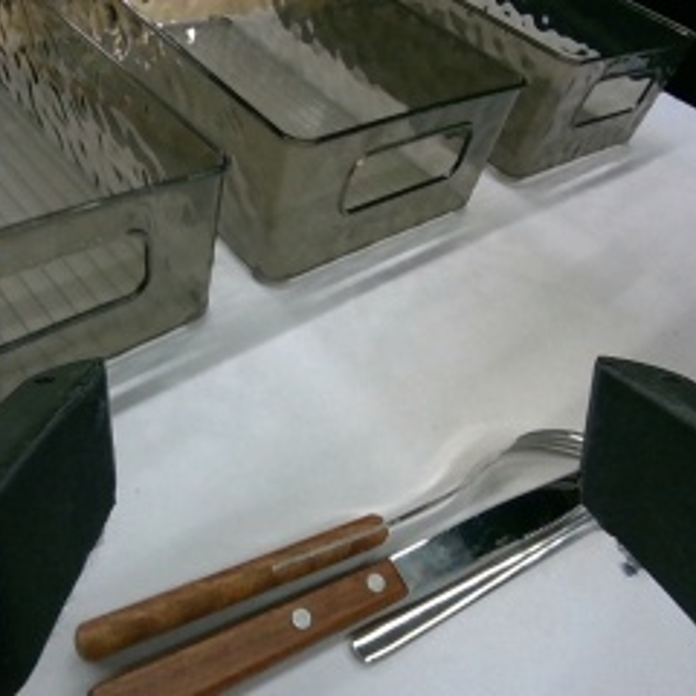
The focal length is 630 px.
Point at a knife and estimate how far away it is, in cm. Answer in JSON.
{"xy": [259, 642], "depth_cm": 18.1}
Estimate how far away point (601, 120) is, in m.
0.40
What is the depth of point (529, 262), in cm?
34.2
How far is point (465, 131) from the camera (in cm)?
30.7
